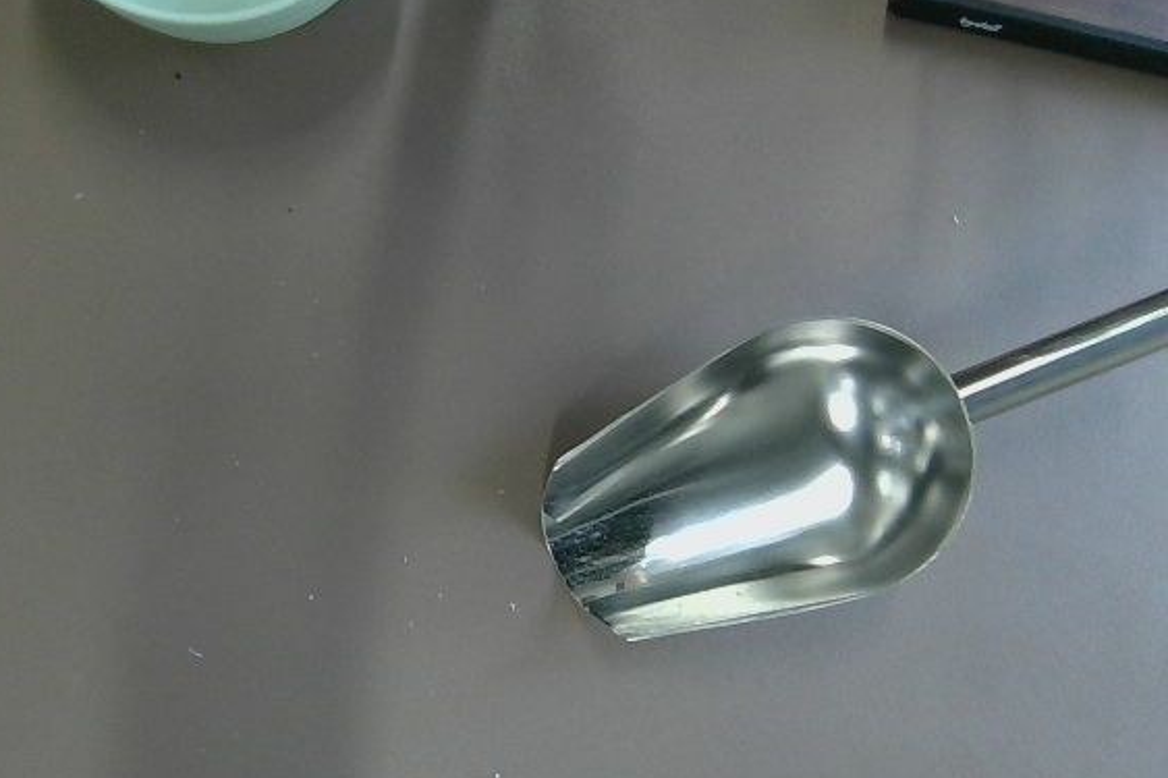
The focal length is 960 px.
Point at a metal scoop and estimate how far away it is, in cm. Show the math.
Location: (776, 476)
Endpoints: (836, 319), (889, 584)
Apparent span = √((889 − 836)² + (584 − 319)²) = 270 px
True span ≈ 9.6 cm
Distance = focal length × true span ÷ apparent span = 960 × 9.6 ÷ 270 = 34.1 cm
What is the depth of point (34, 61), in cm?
35.9
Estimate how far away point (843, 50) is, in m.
0.370
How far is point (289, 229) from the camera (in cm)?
36.0
